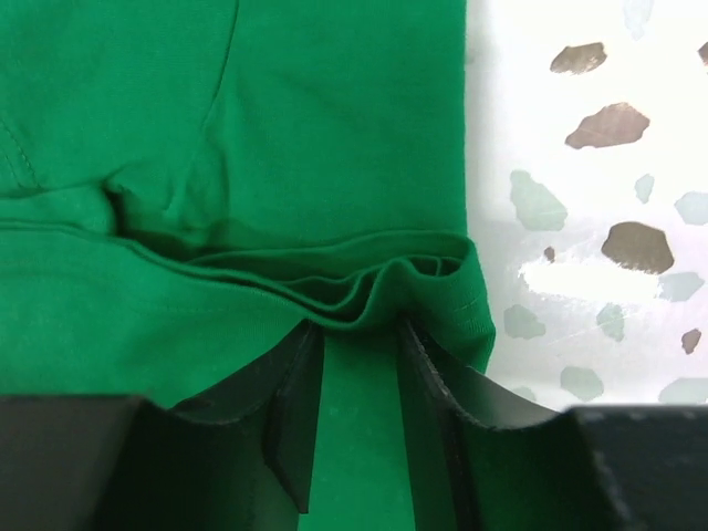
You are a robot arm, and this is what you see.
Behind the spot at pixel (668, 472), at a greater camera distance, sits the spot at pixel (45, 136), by 0.12 meters.
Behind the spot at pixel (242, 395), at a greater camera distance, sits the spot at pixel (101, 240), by 0.08 meters.
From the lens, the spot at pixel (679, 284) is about 0.13 meters away.
